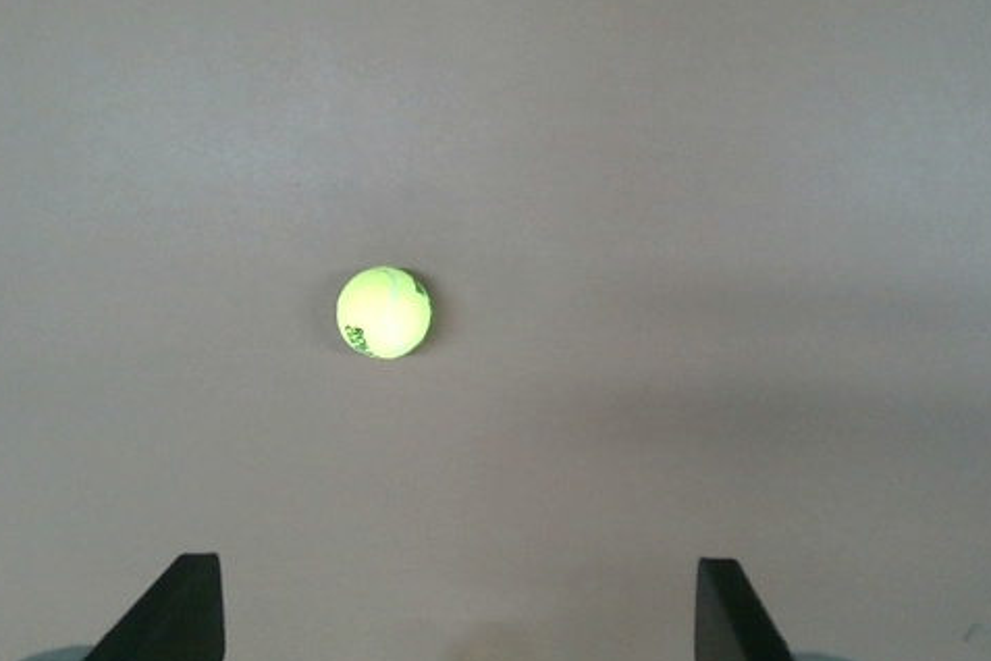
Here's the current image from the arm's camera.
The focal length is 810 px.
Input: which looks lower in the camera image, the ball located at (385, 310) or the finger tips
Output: The finger tips.
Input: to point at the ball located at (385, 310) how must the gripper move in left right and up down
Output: Left: 3.1 inches, up: 0.7 inches.
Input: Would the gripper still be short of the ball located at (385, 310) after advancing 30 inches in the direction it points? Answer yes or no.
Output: No.
